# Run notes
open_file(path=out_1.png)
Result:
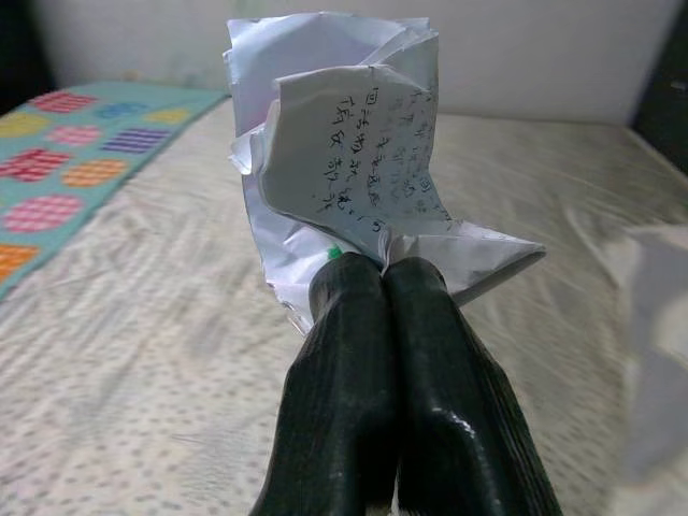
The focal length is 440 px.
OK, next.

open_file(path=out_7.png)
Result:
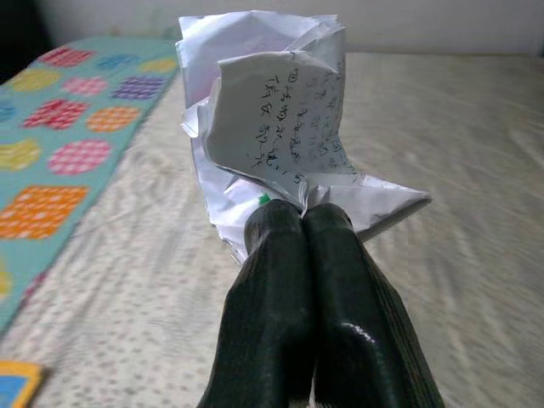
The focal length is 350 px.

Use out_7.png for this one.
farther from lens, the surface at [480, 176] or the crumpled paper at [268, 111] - the surface at [480, 176]
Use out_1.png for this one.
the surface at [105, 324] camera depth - 589 millimeters
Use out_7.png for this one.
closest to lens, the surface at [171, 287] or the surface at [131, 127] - the surface at [171, 287]
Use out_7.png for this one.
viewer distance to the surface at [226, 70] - 104 millimeters
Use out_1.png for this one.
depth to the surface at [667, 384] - 417 millimeters
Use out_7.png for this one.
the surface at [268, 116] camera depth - 121 millimeters
